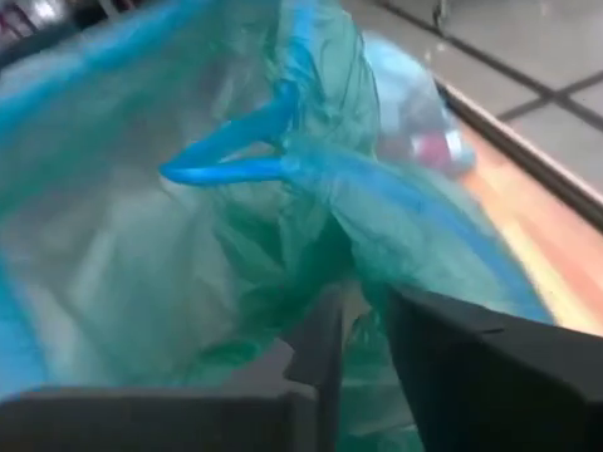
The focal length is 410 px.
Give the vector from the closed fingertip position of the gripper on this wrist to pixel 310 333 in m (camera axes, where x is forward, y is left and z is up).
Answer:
(-0.034, 0.015, -0.001)

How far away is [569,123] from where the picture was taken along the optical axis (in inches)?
67.24

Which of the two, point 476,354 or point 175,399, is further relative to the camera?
point 476,354

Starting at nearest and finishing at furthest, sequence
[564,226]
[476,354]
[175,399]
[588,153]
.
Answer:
1. [175,399]
2. [476,354]
3. [564,226]
4. [588,153]

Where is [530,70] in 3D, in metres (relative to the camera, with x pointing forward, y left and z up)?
(2.051, -1.197, 0.810)

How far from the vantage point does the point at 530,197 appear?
531 millimetres

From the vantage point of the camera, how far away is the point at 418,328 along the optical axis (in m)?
0.082

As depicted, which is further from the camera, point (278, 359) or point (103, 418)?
point (278, 359)

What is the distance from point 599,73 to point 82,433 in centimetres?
245.1

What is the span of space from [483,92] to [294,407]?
234.4cm

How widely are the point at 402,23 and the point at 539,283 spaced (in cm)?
296.5

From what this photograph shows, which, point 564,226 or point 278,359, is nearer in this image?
point 278,359

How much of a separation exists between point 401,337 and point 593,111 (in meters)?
2.115

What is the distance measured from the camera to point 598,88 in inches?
70.61

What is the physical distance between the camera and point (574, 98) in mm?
1799

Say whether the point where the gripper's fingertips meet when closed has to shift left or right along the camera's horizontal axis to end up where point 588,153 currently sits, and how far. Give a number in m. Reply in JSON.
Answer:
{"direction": "right", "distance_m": 1.134}

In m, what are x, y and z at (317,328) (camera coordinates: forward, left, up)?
(0.077, -0.003, -0.019)

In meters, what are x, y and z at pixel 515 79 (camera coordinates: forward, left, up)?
(2.045, -1.112, 0.759)

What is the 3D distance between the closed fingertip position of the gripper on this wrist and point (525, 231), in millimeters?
472

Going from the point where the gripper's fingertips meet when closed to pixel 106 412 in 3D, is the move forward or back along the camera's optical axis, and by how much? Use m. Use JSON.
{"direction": "back", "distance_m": 0.072}

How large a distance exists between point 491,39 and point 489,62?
0.269 meters

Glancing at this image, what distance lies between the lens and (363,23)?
10.363 feet

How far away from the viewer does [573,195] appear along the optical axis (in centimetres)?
50.0

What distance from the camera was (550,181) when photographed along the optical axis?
529 millimetres

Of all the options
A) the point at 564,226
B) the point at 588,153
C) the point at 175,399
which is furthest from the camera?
the point at 588,153

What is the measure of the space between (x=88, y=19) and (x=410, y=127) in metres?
2.232

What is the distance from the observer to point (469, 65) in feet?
7.442
